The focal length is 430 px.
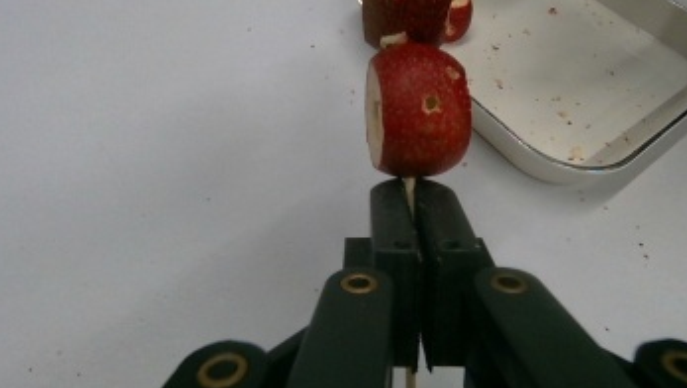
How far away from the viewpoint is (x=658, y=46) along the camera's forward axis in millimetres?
220

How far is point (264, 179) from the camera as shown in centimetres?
16.1

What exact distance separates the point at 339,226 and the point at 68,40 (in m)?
0.152

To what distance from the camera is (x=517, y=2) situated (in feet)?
0.763

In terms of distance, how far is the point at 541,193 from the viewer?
16.5 cm

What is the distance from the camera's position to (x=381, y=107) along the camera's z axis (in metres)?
0.088

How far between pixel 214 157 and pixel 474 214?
10.0 centimetres

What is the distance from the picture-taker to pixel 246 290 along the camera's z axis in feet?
0.451

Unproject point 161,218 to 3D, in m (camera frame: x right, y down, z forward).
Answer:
(-0.062, 0.008, 0.150)

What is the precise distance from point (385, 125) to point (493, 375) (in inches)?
1.95

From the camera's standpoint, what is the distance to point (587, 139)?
7.02 inches

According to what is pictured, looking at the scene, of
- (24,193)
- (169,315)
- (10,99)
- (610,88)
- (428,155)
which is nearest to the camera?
(428,155)

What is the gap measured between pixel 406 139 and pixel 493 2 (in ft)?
0.610

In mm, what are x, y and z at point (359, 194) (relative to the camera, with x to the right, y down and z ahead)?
(6, 0, 159)

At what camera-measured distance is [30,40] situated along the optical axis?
0.195 metres

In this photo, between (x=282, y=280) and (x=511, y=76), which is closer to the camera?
(x=282, y=280)

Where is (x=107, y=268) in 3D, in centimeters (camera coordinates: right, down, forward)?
(-7.4, 2.3, 13.9)

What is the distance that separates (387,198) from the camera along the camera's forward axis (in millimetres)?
93

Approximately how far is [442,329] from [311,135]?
11.4 cm

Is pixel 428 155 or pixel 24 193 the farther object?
pixel 24 193

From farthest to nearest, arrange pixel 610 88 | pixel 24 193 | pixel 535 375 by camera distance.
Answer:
1. pixel 610 88
2. pixel 24 193
3. pixel 535 375

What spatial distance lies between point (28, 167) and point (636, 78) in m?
0.266
